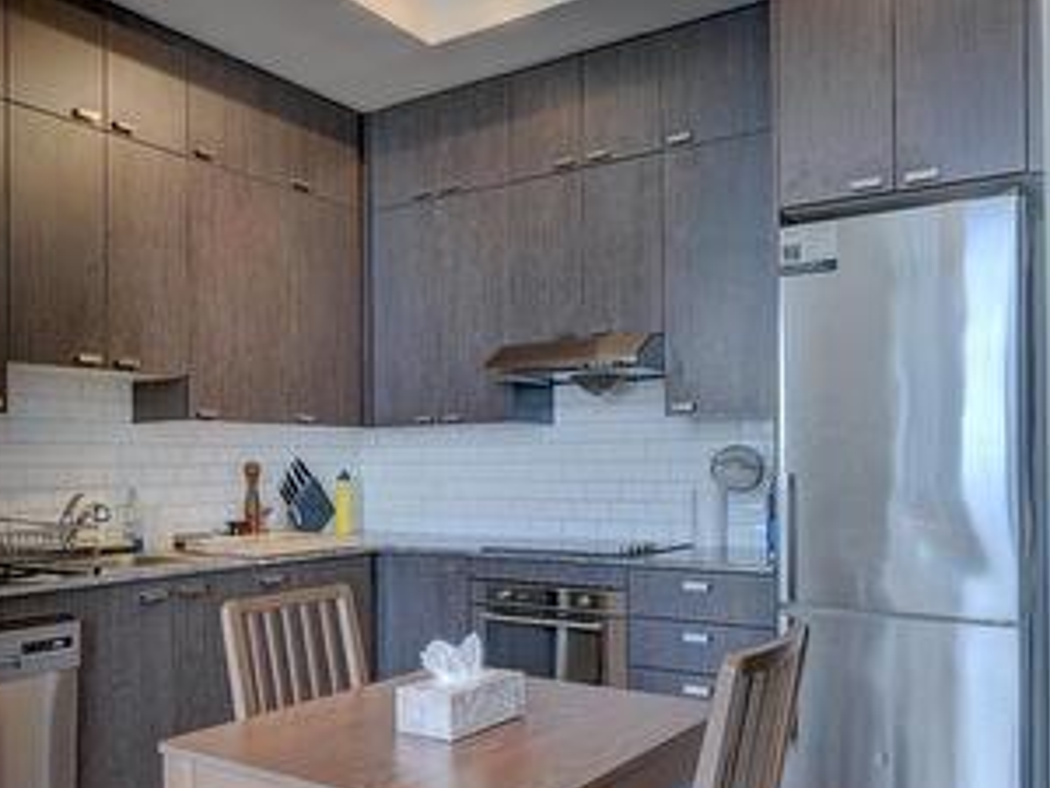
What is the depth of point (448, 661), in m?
1.839
